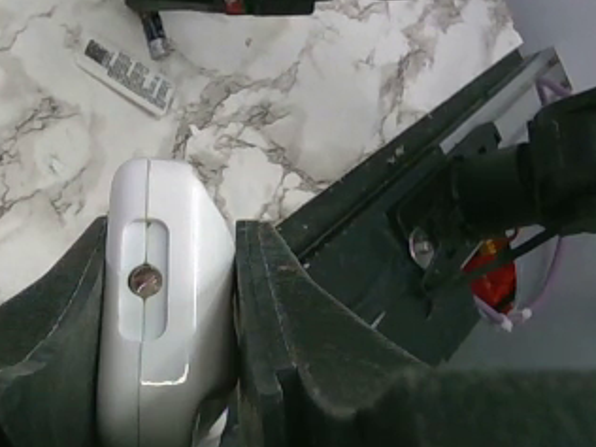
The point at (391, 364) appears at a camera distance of 82 millimeters.
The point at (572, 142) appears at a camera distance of 508 millimeters.
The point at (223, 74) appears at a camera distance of 434 millimeters.
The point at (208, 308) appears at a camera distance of 110 millimeters.
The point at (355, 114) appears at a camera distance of 529 millimeters.
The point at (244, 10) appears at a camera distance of 325 millimeters.
